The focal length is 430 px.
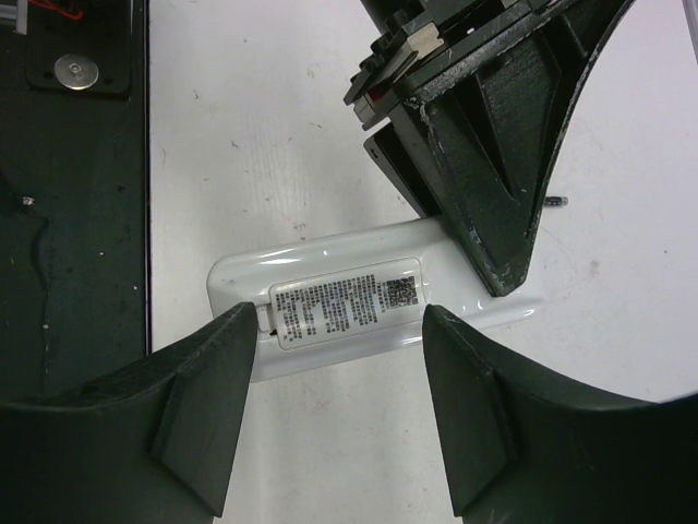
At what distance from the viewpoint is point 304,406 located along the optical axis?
337 mm

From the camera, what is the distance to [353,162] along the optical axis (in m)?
0.393

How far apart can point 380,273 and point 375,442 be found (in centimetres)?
24.4

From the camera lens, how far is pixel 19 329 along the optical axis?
0.287 m

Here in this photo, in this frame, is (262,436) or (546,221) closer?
(262,436)

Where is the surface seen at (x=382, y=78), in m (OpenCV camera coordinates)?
(0.012, -0.061, 0.144)

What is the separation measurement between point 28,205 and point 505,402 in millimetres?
347

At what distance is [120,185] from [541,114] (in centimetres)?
30.0

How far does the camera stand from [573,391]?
75 millimetres

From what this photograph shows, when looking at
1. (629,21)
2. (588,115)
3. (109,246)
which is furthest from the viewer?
(629,21)

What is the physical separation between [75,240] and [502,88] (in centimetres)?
30.2

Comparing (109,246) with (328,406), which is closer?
(109,246)

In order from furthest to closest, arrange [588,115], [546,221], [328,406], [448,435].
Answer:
[588,115]
[546,221]
[328,406]
[448,435]

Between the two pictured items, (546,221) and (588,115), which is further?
(588,115)

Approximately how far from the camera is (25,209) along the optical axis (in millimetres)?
302

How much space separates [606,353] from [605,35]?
1.307 feet

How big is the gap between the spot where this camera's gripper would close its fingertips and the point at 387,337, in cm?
2.1

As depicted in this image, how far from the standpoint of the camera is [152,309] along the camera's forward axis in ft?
1.038

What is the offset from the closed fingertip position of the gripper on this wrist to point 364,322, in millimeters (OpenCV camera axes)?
(9, 3, 3)

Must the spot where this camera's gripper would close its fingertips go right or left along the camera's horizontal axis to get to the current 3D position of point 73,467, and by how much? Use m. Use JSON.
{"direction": "left", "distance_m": 0.032}

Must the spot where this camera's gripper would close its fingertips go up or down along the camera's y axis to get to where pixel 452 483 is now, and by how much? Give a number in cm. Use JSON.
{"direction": "down", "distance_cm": 3.9}

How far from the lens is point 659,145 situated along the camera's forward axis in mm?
536

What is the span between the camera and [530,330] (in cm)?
41.9

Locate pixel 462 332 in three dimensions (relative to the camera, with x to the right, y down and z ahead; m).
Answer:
(0.031, 0.019, 0.113)

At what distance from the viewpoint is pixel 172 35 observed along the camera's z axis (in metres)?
0.362

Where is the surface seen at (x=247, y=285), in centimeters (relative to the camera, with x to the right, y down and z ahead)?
(-3.4, 0.8, 14.6)

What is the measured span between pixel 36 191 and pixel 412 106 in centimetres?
30.1
